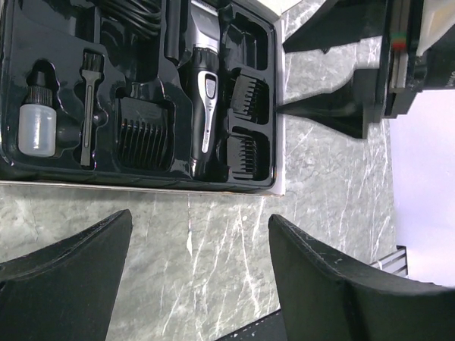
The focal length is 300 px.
Q: Which side of the image, right or left, is farther from the small bottle at pixel (38, 120)?
A. left B. right
A: B
Q: After a horizontal flip of the picture, would the hair clipper sit further to the right or left than the small bottle at pixel (38, 120)?
A. left B. right
A: A
Q: In a nearest-first ordering of the hair clipper and the small bottle at pixel (38, 120) by distance from the camera, would placing the small bottle at pixel (38, 120) second be wrong or correct?
A. wrong B. correct
A: A
Q: Suppose you list the objects from nearest to farthest relative to the camera. Is the small bottle at pixel (38, 120) listed later than the hair clipper?
A. yes B. no
A: B
